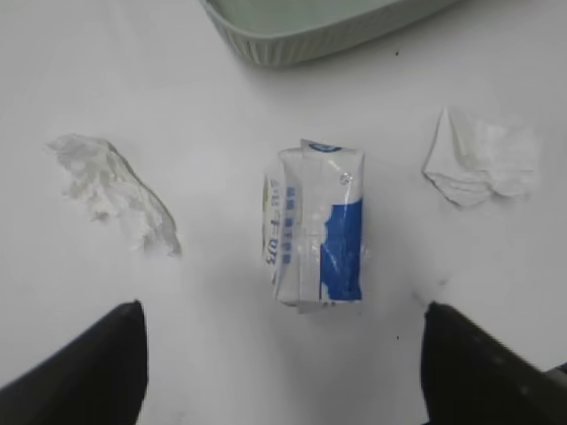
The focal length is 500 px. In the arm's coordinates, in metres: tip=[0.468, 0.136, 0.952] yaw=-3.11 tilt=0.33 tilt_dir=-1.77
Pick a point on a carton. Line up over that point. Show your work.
Carton: pixel (314, 224)
Going straight down, the gripper lands at: (256, 245)
Offset right in the picture ≈ 0.020 m
Offset up in the picture ≈ 0.021 m
Picture right, in the arm's axes = (cos(yaw), sin(yaw)) = (cos(-3.11), sin(-3.11)) = (-1.000, -0.032)
Picture up, in the arm's axes = (-sin(yaw), cos(yaw)) = (0.032, -1.000)
Move = offset right × picture right + offset up × picture up = 0.020 × (-1.000, -0.032) + 0.021 × (0.032, -1.000) = (-0.019, -0.022) m
New position = tip + move = (0.468, 0.136) + (-0.019, -0.022) = (0.449, 0.114) m
Distance to move = √((-0.019)² + (-0.022)²) = 0.029 m
Lined up before the move (within 0.02 m)? 0.029 ≥ 0.02, so no
